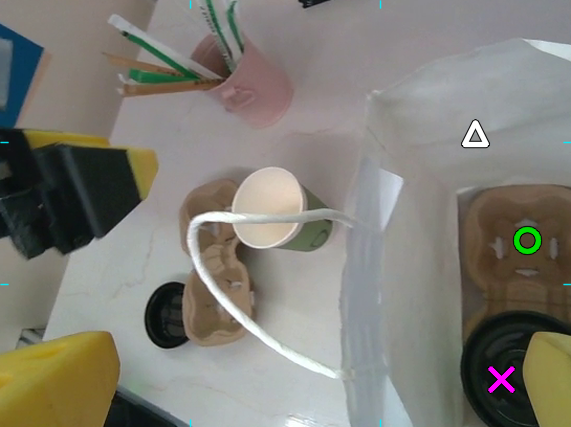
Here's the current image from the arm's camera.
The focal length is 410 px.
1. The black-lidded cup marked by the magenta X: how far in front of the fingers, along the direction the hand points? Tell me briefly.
Around 0.129 metres to go.
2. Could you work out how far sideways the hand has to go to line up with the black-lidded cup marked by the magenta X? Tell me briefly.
0.125 metres right, approximately.
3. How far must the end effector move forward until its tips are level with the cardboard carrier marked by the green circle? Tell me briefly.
0.279 metres more.
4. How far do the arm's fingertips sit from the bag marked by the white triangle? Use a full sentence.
The fingertips are 0.210 metres from the bag marked by the white triangle.
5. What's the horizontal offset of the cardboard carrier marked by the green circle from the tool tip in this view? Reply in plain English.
0.205 metres right to line up with the cardboard carrier marked by the green circle.
